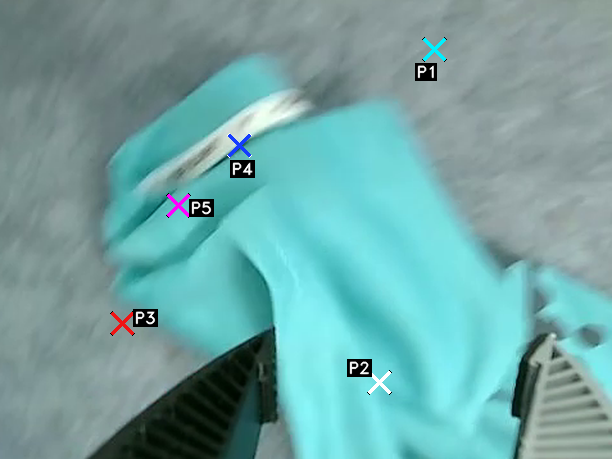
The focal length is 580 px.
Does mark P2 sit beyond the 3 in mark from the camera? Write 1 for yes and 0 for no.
1
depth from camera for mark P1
8.3 in
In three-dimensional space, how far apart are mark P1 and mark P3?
6.2 in
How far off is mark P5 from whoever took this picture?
8.7 in
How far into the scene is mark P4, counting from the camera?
8.5 in
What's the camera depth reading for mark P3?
9.0 in
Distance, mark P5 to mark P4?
1.3 in
